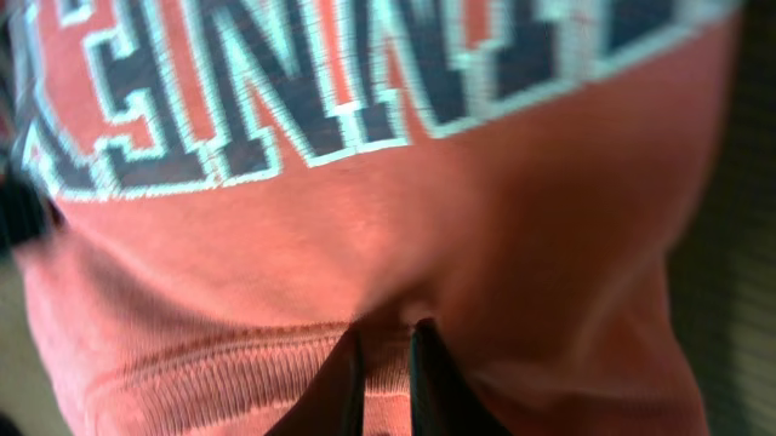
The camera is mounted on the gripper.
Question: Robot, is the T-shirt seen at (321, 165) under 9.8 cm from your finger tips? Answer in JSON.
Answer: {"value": true}

